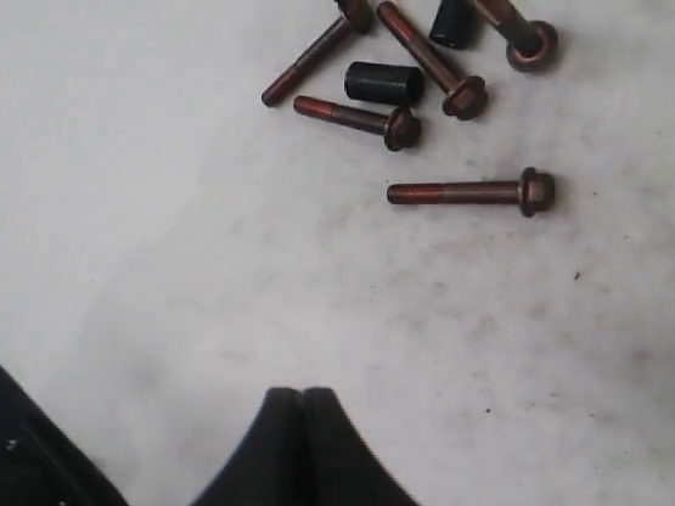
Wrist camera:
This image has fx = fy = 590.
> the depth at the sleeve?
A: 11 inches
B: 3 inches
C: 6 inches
A
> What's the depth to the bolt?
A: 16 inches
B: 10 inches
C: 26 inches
B
